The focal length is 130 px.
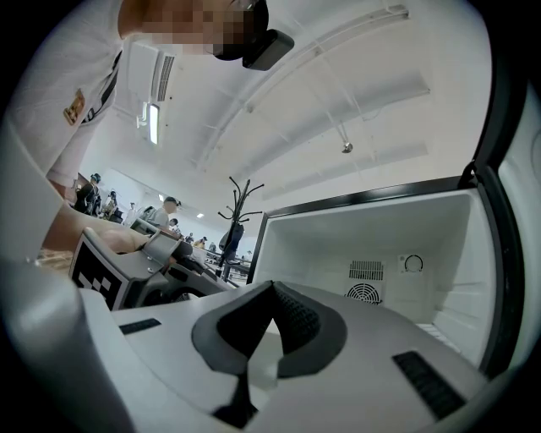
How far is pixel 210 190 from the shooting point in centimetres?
544.1

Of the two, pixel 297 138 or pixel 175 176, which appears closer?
pixel 297 138

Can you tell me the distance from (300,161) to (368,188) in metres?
2.403

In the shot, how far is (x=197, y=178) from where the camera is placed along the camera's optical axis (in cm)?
475.9

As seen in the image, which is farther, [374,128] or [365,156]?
[365,156]

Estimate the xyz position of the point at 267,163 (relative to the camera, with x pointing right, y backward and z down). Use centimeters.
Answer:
(-13.0, -362.4, -152.9)

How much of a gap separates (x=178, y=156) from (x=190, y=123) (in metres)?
1.650

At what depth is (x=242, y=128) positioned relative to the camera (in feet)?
9.356

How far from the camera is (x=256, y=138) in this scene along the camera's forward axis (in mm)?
3101

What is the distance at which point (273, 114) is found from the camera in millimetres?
2419

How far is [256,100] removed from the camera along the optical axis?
2028 mm

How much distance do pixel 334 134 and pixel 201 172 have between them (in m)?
4.605

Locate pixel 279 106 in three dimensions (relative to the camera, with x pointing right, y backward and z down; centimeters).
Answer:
(15.7, -221.7, -230.8)

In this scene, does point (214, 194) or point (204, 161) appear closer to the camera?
point (204, 161)

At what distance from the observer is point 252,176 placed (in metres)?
4.594

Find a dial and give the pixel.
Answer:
(412, 265)

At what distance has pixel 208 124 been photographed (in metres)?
2.663

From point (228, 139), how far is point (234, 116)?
923mm

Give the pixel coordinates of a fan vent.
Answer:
[365,292]
